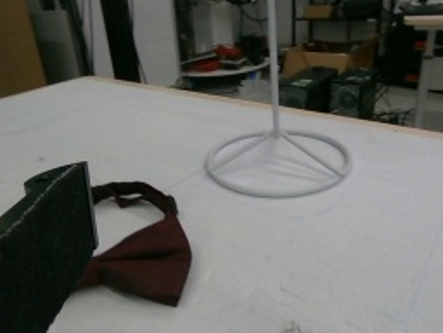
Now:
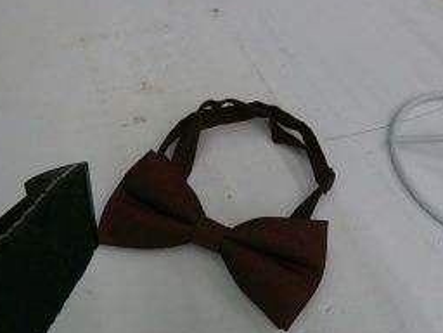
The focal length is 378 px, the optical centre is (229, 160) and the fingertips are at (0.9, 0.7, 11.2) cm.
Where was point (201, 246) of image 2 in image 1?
[85, 288]
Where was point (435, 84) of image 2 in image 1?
[224, 136]
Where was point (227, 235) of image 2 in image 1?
[101, 260]
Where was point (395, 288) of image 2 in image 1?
[254, 242]
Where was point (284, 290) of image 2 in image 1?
[164, 273]
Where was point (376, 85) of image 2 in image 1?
[185, 152]
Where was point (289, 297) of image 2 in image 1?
[171, 275]
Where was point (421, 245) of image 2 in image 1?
[260, 213]
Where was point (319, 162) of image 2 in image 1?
[158, 197]
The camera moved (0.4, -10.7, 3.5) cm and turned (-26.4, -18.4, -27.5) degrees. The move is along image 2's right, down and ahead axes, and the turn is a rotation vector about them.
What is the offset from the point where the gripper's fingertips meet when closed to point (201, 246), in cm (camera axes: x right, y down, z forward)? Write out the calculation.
Match in image 1: (85, 288)
Lens distortion: small
With the camera's turn undone = (85, 288) rotated by (26.4, 18.4, 27.5) degrees = (213, 65)
Disparity in y = 65 - 246 = -181 px
Pixels from centre = 65 - 160 = -95 px
Depth = (focal length · move down - pixels from centre · move ahead) / disparity = (378 · (-10.7) - (-95) · 3.5) / (-181) = (-4044.6 - (-332.5)) / (-181) = -3712.1 / (-181) = 20.5 cm
Right of the camera = (x - centre x) · depth / focal length = (201 - 229) · 20.5 / 378 = -1.5 cm
Down from the camera = (y - centre y) · depth / focal length = (246 - 160) · 20.5 / 378 = 4.7 cm
From the fingertips = (right, down, depth) - fingertips = (-1.5, 4.7, 20.5) - (0.9, 0.7, 11.2) = (-2.4, 4.0, 9.3) cm
Would the fingertips close on that exact spot? no
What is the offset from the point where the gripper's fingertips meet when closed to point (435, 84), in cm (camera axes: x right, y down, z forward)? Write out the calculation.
Match in image 1: (224, 136)
Lens distortion: small
With the camera's turn undone = (224, 136) rotated by (26.4, 18.4, 27.5) degrees = (418, -26)
Disparity in y = -26 - 84 = -110 px
Pixels from centre = -26 - 160 = -186 px
Depth = (focal length · move down - pixels from centre · move ahead) / disparity = (378 · (-10.7) - (-186) · 3.5) / (-110) = (-4044.6 - (-651)) / (-110) = -3393.6 / (-110) = 30.9 cm
Right of the camera ≈ 17.0 cm
Down from the camera ≈ -6.3 cm
From the fingertips = (right, down, depth) - fingertips = (17.0, -6.3, 30.9) - (0.9, 0.7, 11.2) = (16.1, -7.0, 19.7) cm
Would the fingertips close on that exact spot? no
